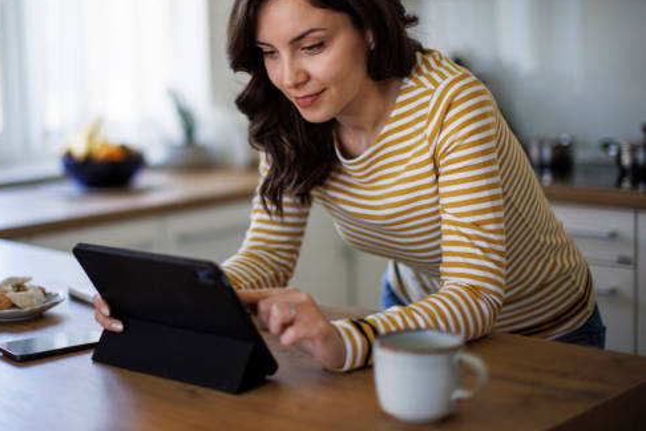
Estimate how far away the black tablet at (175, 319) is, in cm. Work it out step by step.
Edge pixels: (73, 248), (275, 373)
True size ≈ 29.8 cm
Apparent size = √((275 − 73)² + (373 − 248)²) = 238 px
Focal length ≈ 940 px
Depth = focal length × true size ÷ apparent size = 940 × 29.8 ÷ 238 = 117.7 cm
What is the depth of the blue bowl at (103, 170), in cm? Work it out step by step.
Edge pixels: (62, 164), (143, 165)
True size ≈ 27.8 cm
Apparent size = √((143 − 62)² + (165 − 164)²) = 81 px
Depth = focal length × true size ÷ apparent size = 940 × 27.8 ÷ 81 = 322.6 cm
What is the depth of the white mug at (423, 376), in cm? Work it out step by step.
Edge pixels: (374, 375), (488, 375)
True size ≈ 11.9 cm
Apparent size = 488 − 374 = 114 px
Depth = focal length × true size ÷ apparent size = 940 × 11.9 ÷ 114 = 98.1 cm
